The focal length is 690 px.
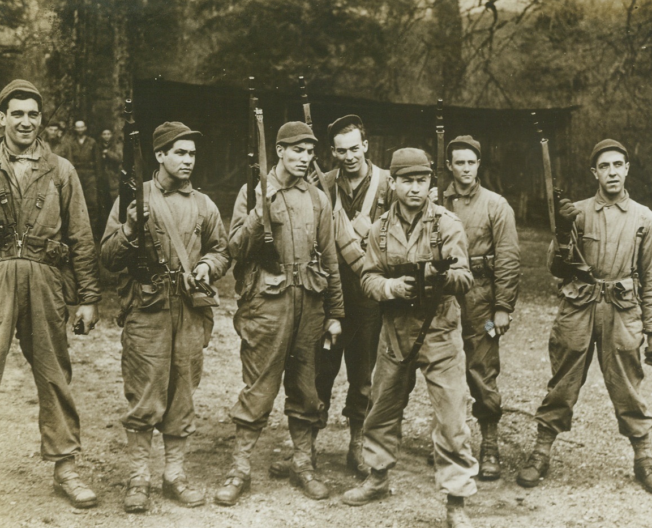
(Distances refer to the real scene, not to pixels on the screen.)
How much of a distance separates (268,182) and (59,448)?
210 centimetres

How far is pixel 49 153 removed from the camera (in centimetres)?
425

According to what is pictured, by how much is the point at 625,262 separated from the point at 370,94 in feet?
16.2

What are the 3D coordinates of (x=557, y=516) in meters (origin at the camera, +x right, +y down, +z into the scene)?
(1.43, 1.56, 4.23)

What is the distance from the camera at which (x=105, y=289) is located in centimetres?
835

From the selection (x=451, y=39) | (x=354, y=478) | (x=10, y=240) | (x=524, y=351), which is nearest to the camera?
(x=10, y=240)

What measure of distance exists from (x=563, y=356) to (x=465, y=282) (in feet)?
3.91

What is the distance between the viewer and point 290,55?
27.8 feet

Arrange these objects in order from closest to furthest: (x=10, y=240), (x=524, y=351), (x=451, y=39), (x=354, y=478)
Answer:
(x=10, y=240)
(x=354, y=478)
(x=524, y=351)
(x=451, y=39)

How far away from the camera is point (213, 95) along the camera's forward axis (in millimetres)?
8526

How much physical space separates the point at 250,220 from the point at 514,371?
3.95 m

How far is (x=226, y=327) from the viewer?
7.93 meters

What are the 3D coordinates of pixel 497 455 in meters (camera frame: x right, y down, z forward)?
(1.23, 1.37, 4.92)

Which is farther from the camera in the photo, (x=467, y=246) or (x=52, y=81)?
(x=52, y=81)

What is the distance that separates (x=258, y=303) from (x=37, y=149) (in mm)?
1645

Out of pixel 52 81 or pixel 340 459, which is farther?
pixel 52 81

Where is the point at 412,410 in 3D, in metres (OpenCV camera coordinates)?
(0.78, 1.33, 6.21)

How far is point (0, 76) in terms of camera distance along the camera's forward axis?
284 inches

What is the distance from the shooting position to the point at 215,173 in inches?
351

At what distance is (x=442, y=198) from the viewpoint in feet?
15.2

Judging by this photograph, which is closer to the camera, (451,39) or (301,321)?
(301,321)

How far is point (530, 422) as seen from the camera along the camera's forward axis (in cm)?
583

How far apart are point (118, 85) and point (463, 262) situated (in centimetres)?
550
